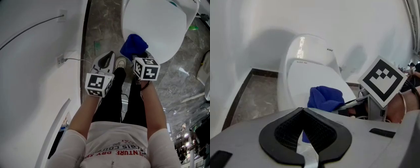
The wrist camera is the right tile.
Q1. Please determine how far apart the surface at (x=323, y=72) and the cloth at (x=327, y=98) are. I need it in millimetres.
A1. Around 285mm.

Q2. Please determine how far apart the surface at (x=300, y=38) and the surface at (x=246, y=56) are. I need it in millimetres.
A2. Around 608mm.

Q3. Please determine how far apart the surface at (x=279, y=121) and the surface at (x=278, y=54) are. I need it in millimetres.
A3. Around 819mm.

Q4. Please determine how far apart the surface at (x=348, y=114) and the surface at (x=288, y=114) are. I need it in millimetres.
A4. Around 120mm.

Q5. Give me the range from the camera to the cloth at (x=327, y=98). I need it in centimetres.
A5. I'd estimate 20.8cm.

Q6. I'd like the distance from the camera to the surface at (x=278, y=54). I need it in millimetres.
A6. 713mm.

